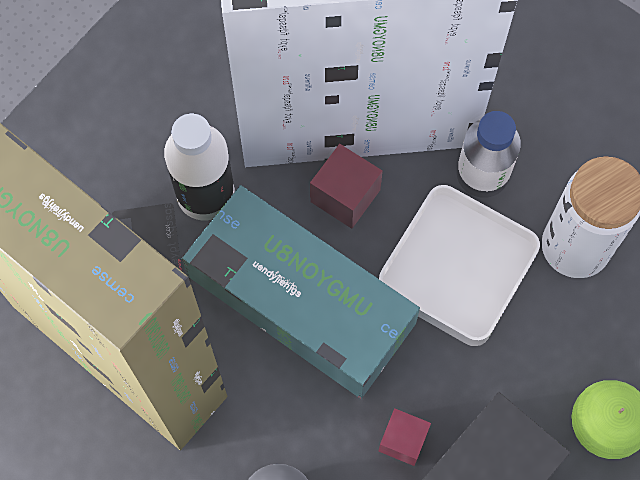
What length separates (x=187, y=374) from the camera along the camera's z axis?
0.862 meters

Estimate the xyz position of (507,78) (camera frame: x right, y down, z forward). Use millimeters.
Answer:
(170, -146, 1118)

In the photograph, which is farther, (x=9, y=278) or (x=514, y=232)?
(x=514, y=232)

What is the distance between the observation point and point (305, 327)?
0.986 metres

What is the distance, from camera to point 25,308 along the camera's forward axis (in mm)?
957

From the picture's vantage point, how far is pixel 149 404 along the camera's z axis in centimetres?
85.2

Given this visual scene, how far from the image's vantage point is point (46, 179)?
0.737 metres

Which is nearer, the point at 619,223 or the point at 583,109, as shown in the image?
the point at 619,223

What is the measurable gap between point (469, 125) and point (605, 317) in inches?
7.82

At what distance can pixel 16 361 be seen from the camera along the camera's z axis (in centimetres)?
102.9

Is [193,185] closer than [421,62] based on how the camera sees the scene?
No

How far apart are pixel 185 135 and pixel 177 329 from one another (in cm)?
23.3

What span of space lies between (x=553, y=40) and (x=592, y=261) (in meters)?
0.236

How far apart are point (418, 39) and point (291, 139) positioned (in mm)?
183

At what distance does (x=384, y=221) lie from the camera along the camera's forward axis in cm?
107.1

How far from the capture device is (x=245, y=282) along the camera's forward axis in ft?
3.278

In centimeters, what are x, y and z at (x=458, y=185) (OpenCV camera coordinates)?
(12.1, -4.8, 108.2)
